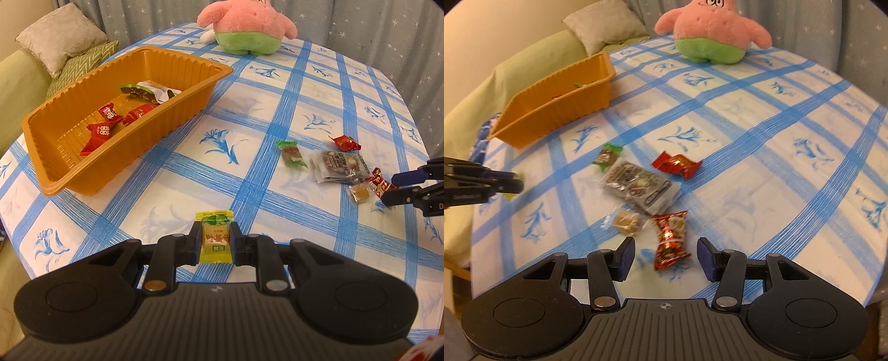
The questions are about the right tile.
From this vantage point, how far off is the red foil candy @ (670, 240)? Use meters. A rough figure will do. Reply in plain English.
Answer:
The red foil candy @ (670, 240) lies at roughly 0.17 meters from the camera.
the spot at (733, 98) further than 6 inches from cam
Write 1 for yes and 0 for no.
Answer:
1
